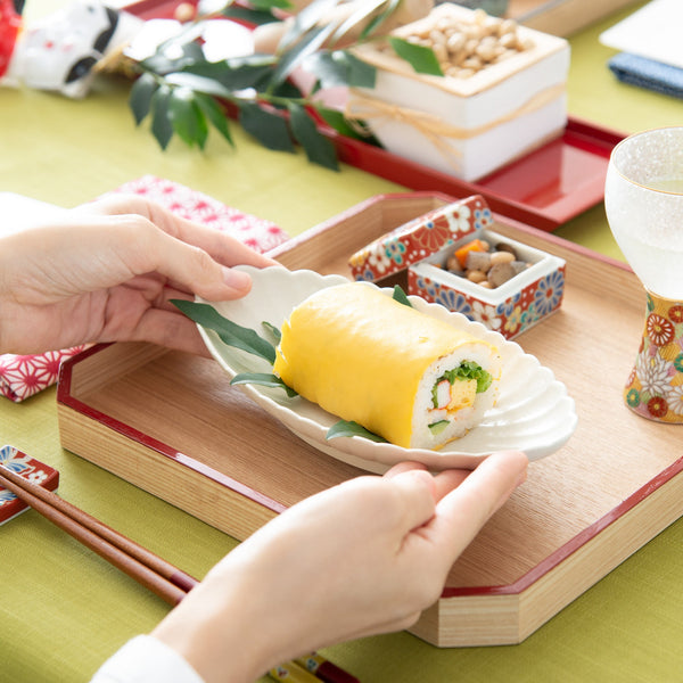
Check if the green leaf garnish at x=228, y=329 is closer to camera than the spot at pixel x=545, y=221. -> Yes
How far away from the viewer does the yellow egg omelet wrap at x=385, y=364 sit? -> 31.8 inches
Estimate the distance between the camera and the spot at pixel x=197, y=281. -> 35.3 inches
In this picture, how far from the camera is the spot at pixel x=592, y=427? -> 34.2 inches
